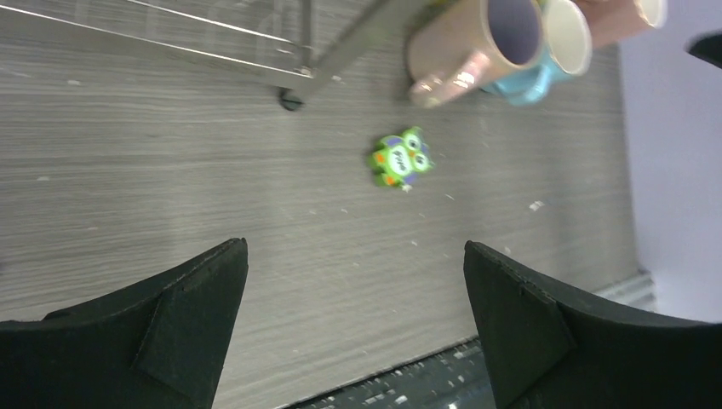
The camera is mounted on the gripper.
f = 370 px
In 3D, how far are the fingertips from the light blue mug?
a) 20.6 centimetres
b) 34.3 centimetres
b) 34.3 centimetres
